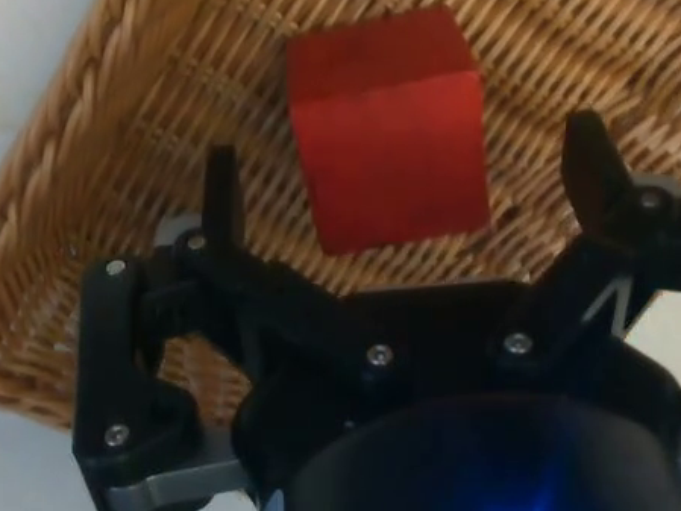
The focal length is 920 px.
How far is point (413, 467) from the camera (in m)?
0.11
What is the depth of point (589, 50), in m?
0.28
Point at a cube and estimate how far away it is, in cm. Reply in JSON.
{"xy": [386, 126], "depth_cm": 23.8}
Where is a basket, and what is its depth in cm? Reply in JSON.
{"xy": [59, 169], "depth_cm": 25.5}
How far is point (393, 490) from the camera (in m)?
0.11
